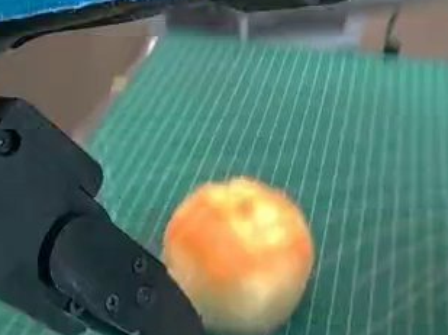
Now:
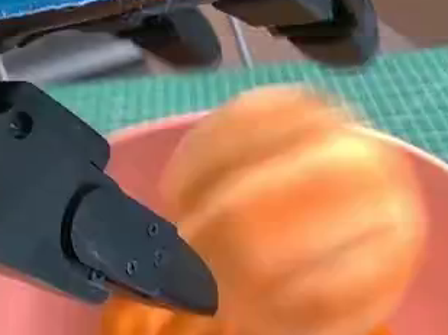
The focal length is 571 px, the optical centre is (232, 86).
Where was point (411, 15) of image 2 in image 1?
out of view
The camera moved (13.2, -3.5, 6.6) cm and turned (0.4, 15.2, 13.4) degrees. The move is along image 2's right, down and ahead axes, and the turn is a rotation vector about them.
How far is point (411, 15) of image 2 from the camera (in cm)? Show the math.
Same point in image 1: out of view, so can't triangulate
Depth ≈ 182.1 cm
